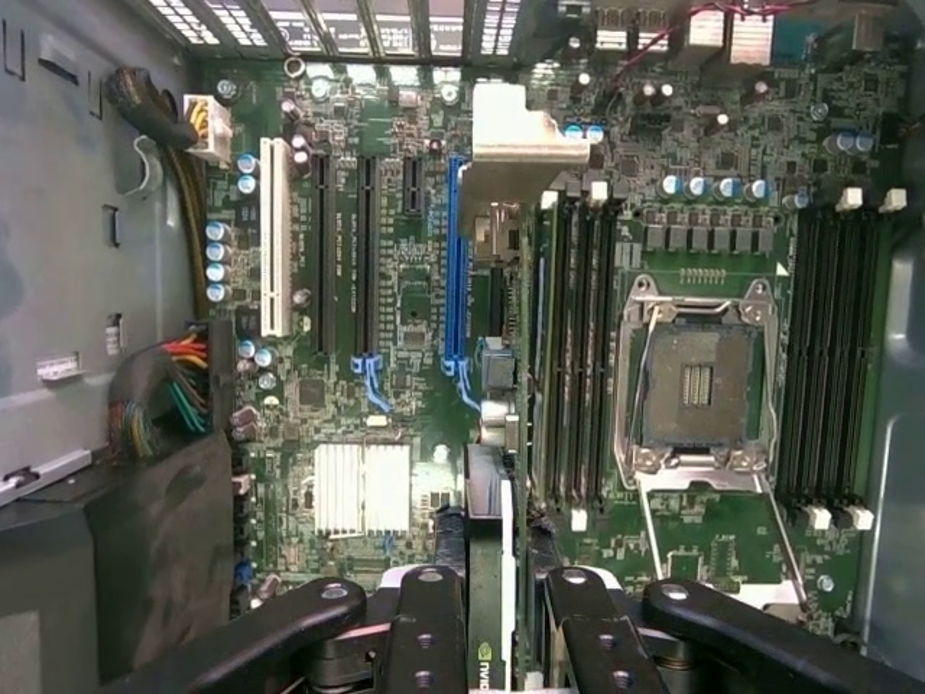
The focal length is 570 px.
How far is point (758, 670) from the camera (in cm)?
8.4
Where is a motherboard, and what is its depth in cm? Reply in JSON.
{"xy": [646, 310], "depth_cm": 26.3}
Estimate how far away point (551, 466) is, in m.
0.270
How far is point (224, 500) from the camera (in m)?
0.242
